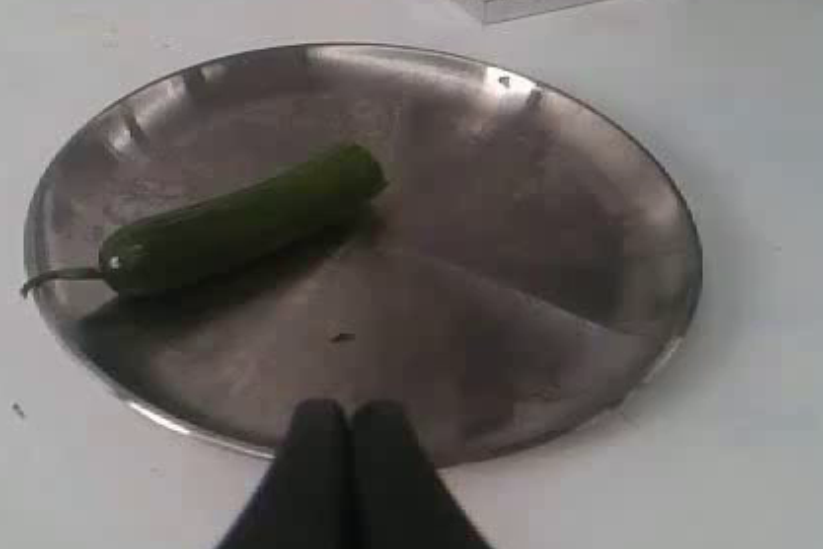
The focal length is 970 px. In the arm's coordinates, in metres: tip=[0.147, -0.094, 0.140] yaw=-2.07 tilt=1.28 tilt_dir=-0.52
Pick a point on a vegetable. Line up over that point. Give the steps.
Vegetable: at (243, 224)
Where the gripper would land: below the image
Offset right in the image ≈ -0.029 m
Offset up in the image ≈ 0.210 m
Image right, in the arm's axes = (cos(yaw), sin(yaw)) = (cos(-2.07), sin(-2.07)) = (-0.479, -0.878)
Image up, in the arm's axes = (-sin(yaw), cos(yaw)) = (0.878, -0.479)
Move = offset right × image right + offset up × image up = -0.029 × (-0.479, -0.878) + 0.210 × (0.878, -0.479) = (0.198, -0.075) m
Target = tip + move = (0.147, -0.094) + (0.198, -0.075) = (0.345, -0.169) m
Distance to move = √(0.198² + (-0.075)²) = 0.212 m
Lined up already (within 0.02 m)? 0.212 ≥ 0.02, so no
